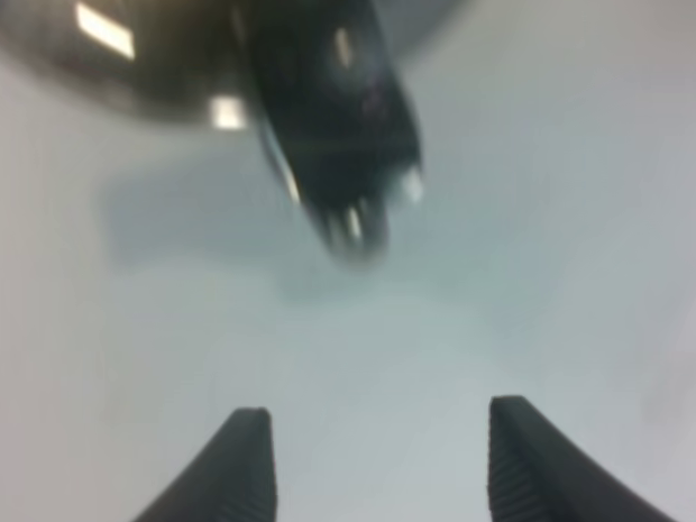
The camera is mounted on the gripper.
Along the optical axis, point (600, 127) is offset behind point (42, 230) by 4 centimetres.
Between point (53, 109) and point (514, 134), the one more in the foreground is point (53, 109).
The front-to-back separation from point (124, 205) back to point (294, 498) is 4 centimetres.
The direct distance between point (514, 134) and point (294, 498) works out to 12 centimetres.
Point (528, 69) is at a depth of 19 centimetres.
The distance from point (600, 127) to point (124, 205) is 13 centimetres.
